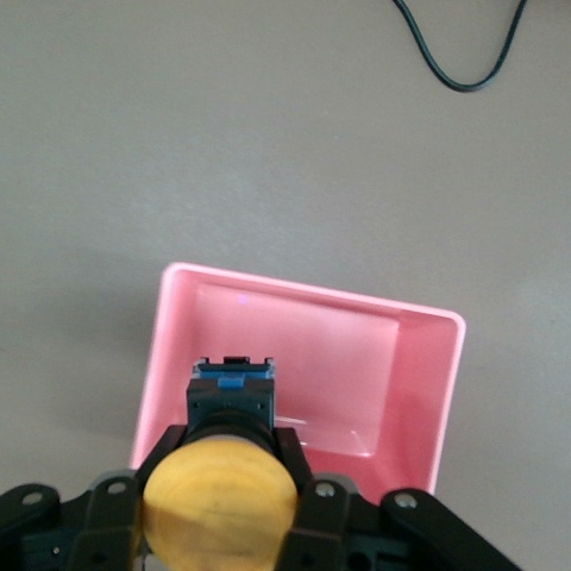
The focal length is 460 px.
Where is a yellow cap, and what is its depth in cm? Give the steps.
Location: (220, 496)
Edges: (143, 504), (295, 504)
Size in pixels = 295 - 143 = 152 px
Actual size ≈ 3.6 cm
Depth = focal length · actual size / size in pixels = 460 · 3.6 / 152 = 10.9 cm
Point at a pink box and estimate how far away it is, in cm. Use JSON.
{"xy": [365, 365], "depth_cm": 28.4}
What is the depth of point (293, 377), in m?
0.282
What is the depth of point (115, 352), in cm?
28.2
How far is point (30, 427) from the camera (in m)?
0.281
